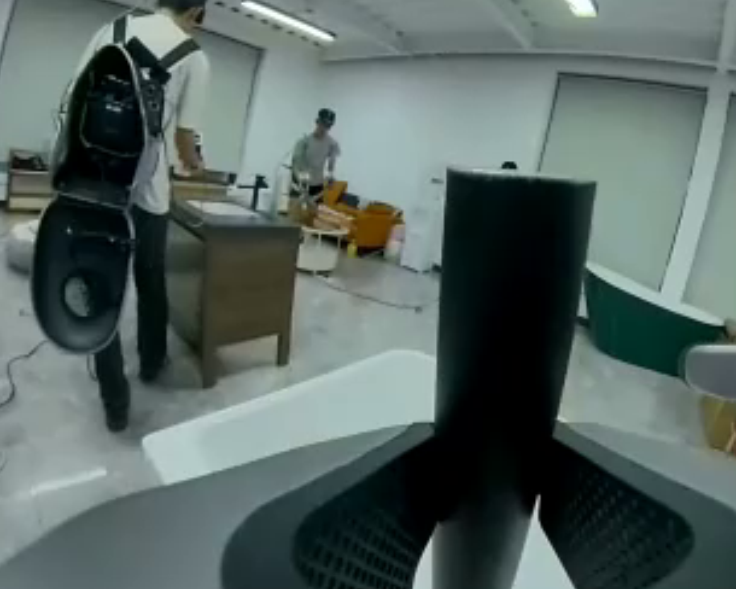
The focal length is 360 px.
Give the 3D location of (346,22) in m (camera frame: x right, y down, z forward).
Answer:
(-0.424, -3.041, 3.603)

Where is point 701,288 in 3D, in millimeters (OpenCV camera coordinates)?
(2891, 38, 2365)

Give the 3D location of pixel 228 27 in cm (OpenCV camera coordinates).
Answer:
(-213.6, -348.7, 434.4)

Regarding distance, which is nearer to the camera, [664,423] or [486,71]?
[664,423]

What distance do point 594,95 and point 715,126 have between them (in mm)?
1225

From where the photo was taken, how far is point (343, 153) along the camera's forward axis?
5.252 meters

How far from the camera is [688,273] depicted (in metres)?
2.419

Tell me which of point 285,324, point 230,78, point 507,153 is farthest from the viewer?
point 230,78

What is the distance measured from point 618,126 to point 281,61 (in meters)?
4.706

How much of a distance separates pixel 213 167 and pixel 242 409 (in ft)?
17.261

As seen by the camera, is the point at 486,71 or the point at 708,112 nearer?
the point at 708,112

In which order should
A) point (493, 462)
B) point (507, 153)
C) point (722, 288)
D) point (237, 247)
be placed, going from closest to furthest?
point (493, 462)
point (237, 247)
point (722, 288)
point (507, 153)

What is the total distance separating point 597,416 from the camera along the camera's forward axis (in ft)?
6.062

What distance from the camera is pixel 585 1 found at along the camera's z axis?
166.1 centimetres

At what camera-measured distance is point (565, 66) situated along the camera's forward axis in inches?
113.14

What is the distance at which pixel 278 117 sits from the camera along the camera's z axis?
5259mm

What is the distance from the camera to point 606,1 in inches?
75.07

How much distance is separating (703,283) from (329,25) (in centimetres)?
523.7

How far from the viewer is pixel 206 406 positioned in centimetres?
159.4

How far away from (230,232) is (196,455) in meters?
1.065

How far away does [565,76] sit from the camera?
292.2cm

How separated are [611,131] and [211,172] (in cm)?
513.7

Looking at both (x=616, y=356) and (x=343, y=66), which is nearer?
(x=616, y=356)
